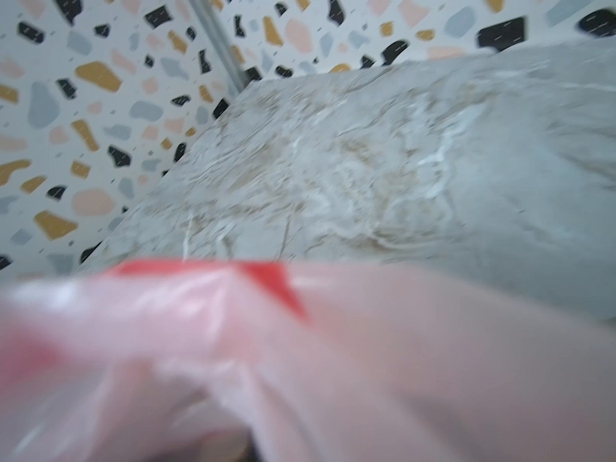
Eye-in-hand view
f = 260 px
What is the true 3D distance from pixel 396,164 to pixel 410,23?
About 0.258 m
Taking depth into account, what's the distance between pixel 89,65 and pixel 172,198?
About 0.253 m
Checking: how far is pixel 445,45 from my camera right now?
About 0.394 m
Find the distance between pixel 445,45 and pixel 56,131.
About 0.631 m
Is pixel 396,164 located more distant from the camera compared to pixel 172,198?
No
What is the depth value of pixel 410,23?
About 0.394 m
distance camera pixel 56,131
About 0.418 m
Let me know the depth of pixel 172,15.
About 0.507 m
